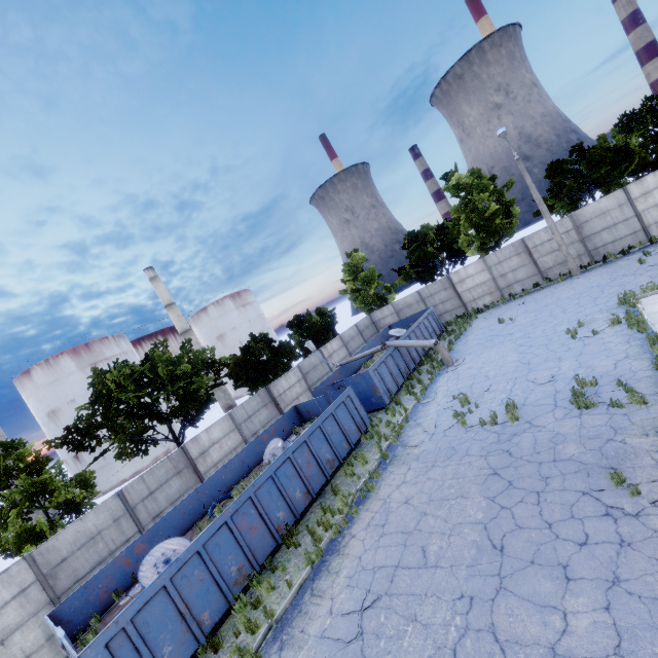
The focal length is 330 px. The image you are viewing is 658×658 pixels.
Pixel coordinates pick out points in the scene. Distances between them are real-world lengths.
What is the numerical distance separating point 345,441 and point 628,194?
22.4 meters

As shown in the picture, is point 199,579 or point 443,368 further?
point 443,368

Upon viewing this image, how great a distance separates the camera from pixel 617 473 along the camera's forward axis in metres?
6.64

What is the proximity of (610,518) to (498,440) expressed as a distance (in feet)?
12.7

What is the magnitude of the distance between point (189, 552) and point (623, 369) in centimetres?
1361

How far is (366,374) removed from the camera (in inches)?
672

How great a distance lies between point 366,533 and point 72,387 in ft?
141

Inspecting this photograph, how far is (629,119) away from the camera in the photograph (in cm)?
2220

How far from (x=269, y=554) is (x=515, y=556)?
7321 millimetres

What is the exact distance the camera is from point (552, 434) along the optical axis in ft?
29.7

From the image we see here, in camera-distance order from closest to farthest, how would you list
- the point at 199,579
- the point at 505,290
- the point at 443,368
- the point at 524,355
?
the point at 199,579 < the point at 524,355 < the point at 443,368 < the point at 505,290

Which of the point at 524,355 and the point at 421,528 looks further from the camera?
the point at 524,355

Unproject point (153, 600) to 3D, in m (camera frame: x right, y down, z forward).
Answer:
(-4.23, 6.56, 7.93)

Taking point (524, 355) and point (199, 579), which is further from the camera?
point (524, 355)

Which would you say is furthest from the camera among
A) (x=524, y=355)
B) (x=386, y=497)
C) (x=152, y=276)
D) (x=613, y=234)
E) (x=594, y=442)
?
(x=152, y=276)

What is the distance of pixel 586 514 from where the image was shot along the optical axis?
21.2ft

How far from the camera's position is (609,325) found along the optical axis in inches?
508

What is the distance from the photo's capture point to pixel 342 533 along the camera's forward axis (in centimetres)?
980

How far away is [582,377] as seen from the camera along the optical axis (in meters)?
10.2

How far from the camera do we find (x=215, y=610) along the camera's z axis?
8.74 metres

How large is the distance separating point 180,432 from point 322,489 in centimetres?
1180

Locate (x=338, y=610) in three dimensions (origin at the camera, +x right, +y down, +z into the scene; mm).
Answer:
(220, 6323, 7398)

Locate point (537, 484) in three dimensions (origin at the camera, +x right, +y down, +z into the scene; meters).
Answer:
(4.90, 3.67, 7.75)
